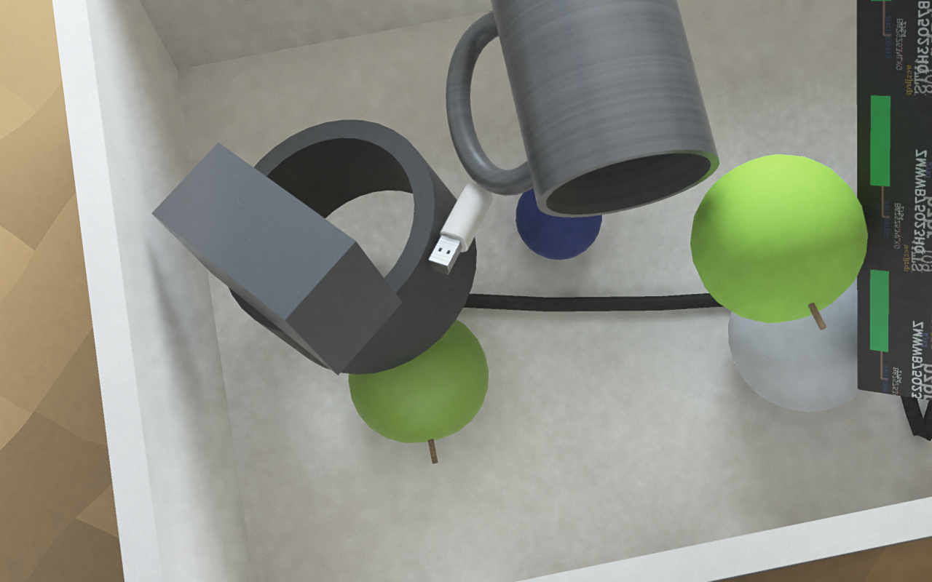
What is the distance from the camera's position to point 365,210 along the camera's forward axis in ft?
1.969

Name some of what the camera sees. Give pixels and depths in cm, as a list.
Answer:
- mug [589,104]: 42.4 cm
- plug [461,226]: 48.2 cm

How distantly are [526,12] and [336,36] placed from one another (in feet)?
0.655

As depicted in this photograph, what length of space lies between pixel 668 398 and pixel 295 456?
0.170 metres

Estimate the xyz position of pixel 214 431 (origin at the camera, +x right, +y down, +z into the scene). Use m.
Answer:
(-0.105, 0.059, 0.531)

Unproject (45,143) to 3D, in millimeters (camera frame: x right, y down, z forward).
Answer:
(-203, -71, 615)

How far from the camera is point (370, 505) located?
1.850 ft

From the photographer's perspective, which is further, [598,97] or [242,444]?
[242,444]

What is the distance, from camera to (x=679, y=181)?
469 mm

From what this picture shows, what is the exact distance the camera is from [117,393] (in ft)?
1.341

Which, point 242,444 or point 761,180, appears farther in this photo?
point 242,444

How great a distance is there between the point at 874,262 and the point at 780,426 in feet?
0.397

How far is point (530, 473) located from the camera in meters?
0.567

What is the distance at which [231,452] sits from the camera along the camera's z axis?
56.4cm

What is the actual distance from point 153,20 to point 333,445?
8.17 inches

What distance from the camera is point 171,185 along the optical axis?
543mm

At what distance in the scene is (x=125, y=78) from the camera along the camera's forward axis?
489 mm

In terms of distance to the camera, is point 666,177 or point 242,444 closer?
point 666,177
